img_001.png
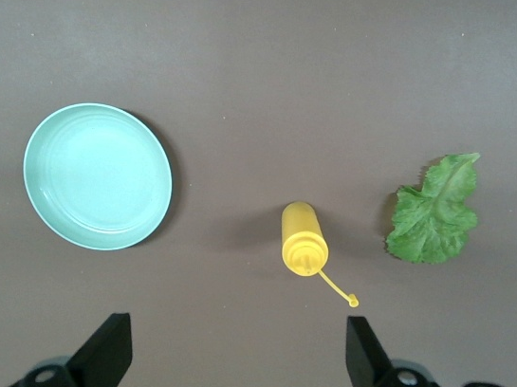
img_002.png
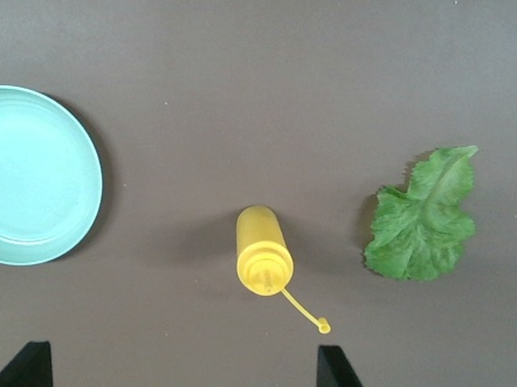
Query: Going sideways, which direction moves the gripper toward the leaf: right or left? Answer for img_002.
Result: Right
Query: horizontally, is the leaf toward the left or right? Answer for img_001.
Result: Right
